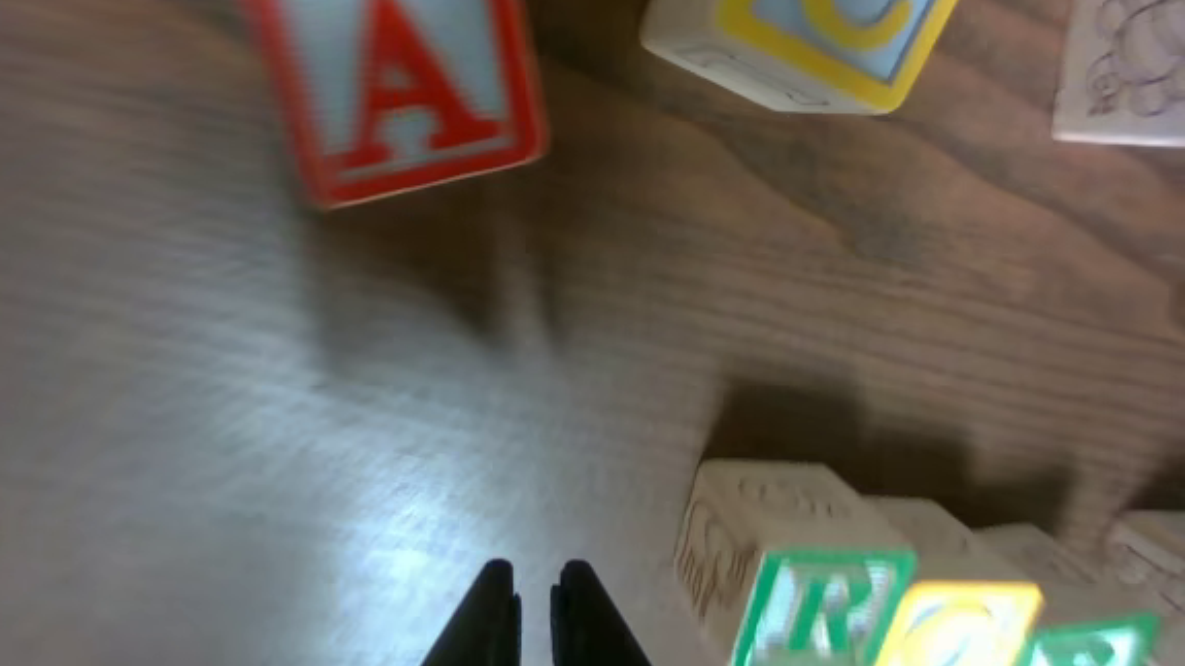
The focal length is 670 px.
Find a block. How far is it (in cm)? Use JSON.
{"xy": [810, 50], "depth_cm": 8.3}
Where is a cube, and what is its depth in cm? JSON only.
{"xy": [967, 611], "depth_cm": 12.3}
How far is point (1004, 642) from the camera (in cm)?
12.8
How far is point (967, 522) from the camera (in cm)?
15.6
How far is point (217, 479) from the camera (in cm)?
12.4
